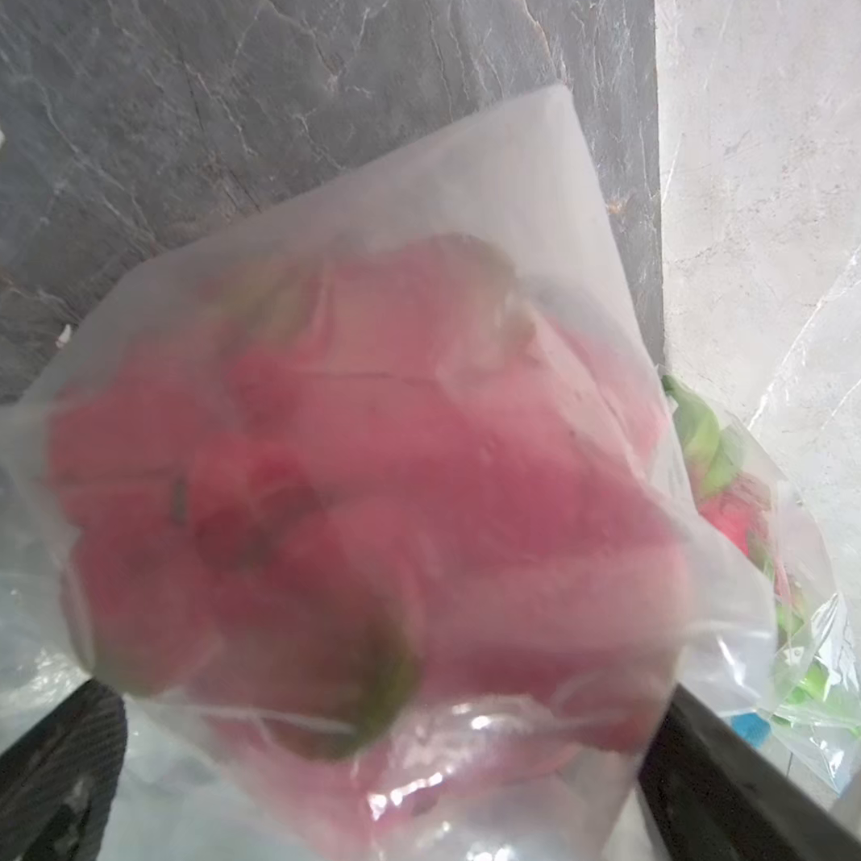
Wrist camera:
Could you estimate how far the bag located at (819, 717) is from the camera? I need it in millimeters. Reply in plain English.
About 324 mm.
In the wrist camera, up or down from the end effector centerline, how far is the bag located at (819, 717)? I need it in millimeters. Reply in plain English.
Just 214 mm down.
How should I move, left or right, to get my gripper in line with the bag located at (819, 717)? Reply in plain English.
Pretty sure it's right.
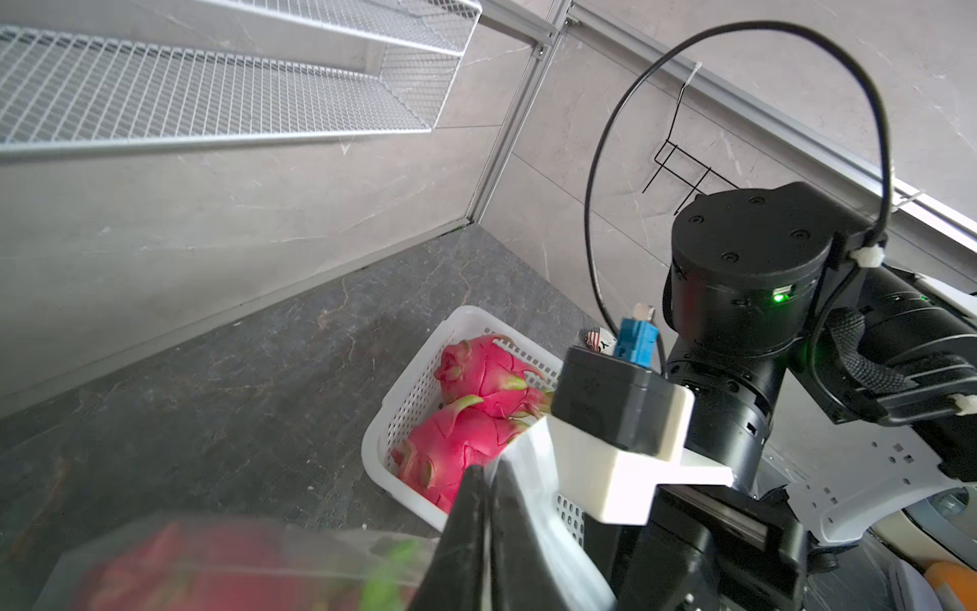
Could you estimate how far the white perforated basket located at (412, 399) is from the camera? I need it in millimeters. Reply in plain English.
About 381 mm.
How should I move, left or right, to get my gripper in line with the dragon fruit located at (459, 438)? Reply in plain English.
Pretty sure it's left.
